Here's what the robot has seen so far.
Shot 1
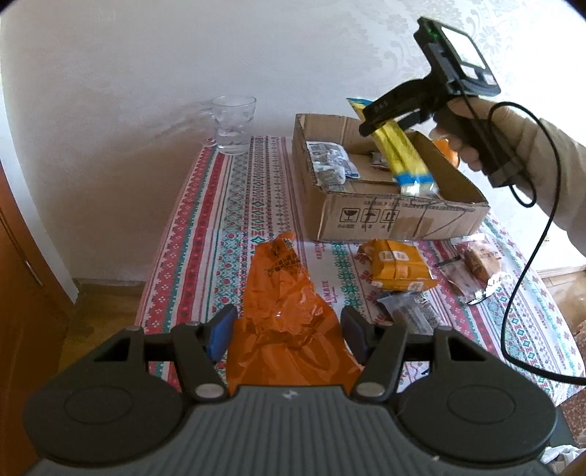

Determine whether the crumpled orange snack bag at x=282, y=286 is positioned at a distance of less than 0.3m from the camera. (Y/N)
Y
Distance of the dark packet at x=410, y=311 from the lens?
0.233m or so.
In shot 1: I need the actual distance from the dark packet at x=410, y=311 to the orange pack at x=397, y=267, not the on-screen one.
Roughly 0.044m in a straight line.
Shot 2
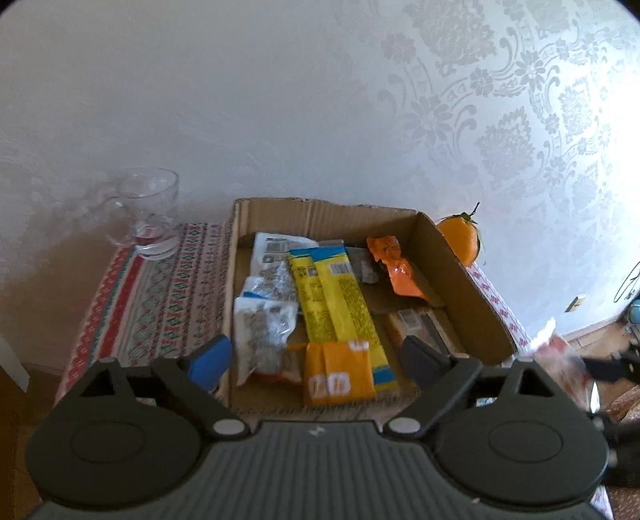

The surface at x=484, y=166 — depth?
About 0.426m.
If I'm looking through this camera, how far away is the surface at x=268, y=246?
Its depth is about 0.347m.
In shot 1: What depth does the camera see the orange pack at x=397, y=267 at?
0.247m, roughly.
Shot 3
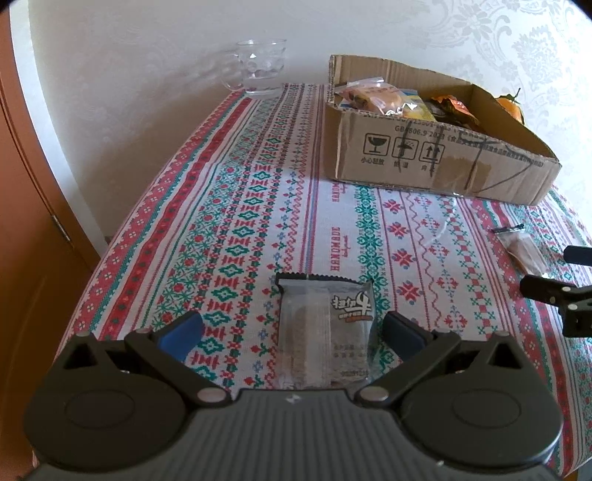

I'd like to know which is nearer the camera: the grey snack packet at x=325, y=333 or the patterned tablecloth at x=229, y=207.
The grey snack packet is nearer the lens.
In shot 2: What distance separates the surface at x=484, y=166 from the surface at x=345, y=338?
0.386m or so.
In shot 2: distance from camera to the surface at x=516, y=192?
About 0.471m from the camera.
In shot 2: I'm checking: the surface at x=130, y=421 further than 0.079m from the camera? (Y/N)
N
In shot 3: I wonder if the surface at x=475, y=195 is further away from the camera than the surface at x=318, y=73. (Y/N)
N
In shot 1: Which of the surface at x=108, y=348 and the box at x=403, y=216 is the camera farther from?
Looks like the box at x=403, y=216.
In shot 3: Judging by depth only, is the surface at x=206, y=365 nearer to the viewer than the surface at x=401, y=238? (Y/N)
Y
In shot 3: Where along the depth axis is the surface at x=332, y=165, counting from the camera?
Its depth is about 0.225m.
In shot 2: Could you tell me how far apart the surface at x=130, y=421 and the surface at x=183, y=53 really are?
Straight line: 0.371m.
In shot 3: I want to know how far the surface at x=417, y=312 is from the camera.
0.155m.
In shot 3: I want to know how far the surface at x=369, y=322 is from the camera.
Its depth is about 0.140m.
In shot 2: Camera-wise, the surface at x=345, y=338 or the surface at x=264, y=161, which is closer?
The surface at x=345, y=338 is in front.
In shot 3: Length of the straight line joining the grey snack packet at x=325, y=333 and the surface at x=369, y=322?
Close to 0.025m.
